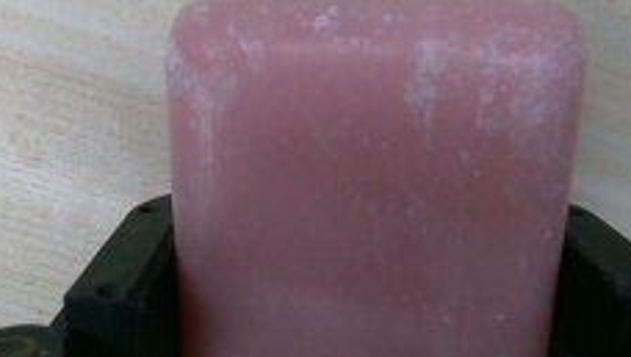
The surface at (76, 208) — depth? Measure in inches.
4.3 in
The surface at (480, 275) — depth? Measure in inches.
2.9 in
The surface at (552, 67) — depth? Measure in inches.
2.7 in
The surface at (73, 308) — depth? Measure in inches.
2.7 in
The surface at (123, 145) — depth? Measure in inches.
4.2 in
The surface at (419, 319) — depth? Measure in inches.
3.0 in
